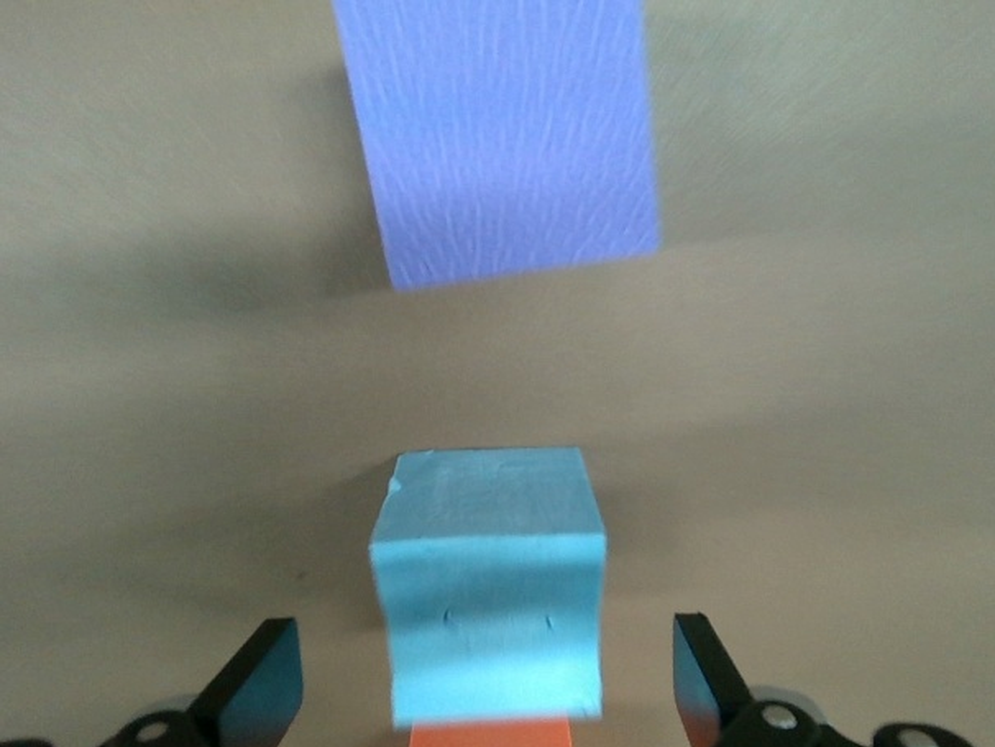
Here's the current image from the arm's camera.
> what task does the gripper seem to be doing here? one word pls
Grasping
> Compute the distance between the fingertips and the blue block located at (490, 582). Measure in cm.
approx 1.6 cm
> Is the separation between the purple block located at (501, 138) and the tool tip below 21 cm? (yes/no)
Yes.
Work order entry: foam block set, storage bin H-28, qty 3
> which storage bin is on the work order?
Bin H-28
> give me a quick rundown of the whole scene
A wrist or gripper camera looks at a plain tan surface, with two dark gripper fingers at the bottom left and right. A light blue block sits between the fingers with something orange just below it at the frame edge. A violet-blue piece is partly cut off at the top.
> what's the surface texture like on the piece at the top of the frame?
It has fine, wrinkly lines running mostly up and down.
